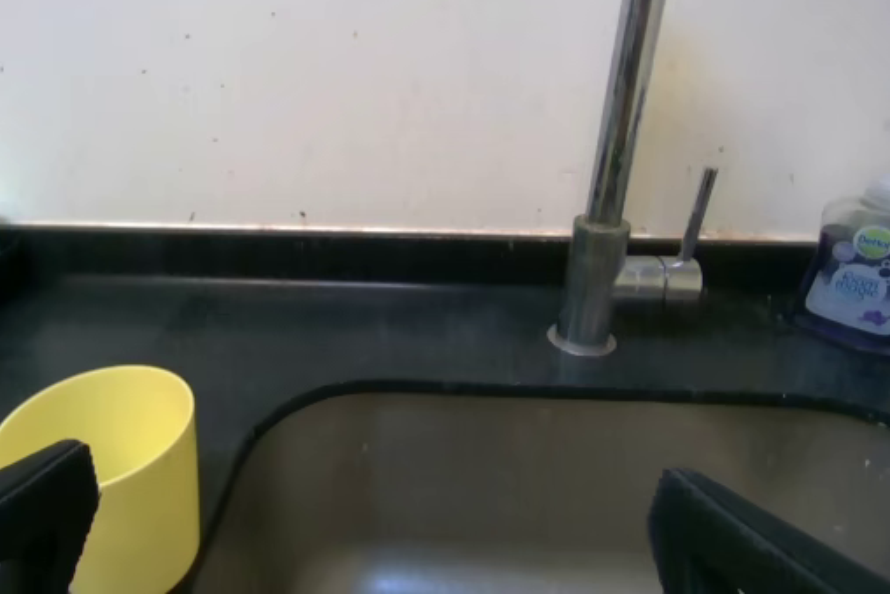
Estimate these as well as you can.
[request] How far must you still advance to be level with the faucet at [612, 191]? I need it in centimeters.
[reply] 32.4 centimeters
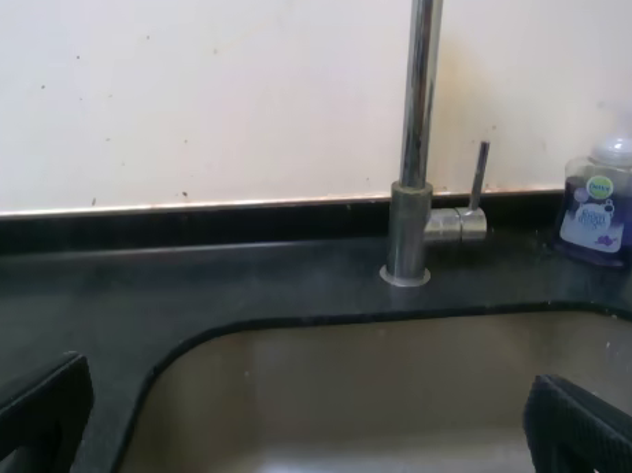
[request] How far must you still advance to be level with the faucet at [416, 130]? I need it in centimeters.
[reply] 33.9 centimeters
